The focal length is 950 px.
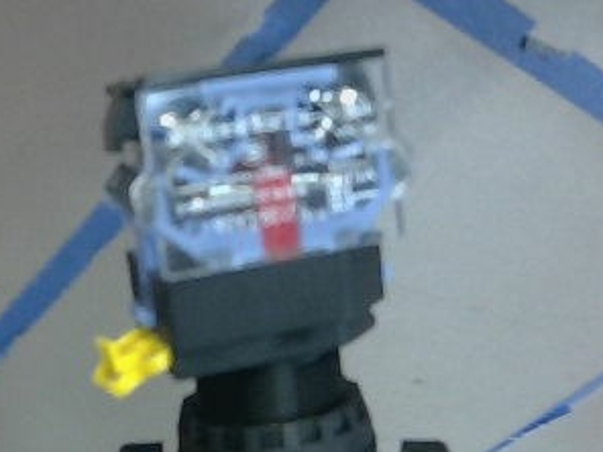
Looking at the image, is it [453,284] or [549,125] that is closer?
[549,125]

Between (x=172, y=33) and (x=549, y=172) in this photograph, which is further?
(x=549, y=172)

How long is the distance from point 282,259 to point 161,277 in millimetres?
15

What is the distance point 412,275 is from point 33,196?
0.12 m

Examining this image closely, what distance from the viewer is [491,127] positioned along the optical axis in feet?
0.76

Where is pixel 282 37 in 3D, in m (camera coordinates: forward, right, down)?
(0.186, -0.004, -0.036)

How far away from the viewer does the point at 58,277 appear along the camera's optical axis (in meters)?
0.21

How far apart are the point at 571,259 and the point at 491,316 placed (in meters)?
0.03

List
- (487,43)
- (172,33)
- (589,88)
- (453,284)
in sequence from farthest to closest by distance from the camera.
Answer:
1. (453,284)
2. (589,88)
3. (487,43)
4. (172,33)

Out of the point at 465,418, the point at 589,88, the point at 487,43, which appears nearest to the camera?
the point at 487,43

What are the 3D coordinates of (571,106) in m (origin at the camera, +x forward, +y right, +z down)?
(0.237, 0.065, -0.029)

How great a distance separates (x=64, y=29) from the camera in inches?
6.51

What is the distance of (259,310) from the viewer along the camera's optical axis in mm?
116

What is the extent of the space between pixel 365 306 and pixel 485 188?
5.34 inches

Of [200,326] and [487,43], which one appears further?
[487,43]

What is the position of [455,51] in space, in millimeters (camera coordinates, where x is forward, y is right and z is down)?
(207, 32, -37)

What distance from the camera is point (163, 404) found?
0.28 meters

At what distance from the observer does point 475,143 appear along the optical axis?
23.4 centimetres

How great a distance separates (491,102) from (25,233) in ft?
0.36

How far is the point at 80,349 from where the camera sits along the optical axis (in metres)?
0.24

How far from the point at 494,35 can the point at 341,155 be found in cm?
10.2

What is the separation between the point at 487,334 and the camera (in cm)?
31.5

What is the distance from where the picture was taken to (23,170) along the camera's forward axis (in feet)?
0.61
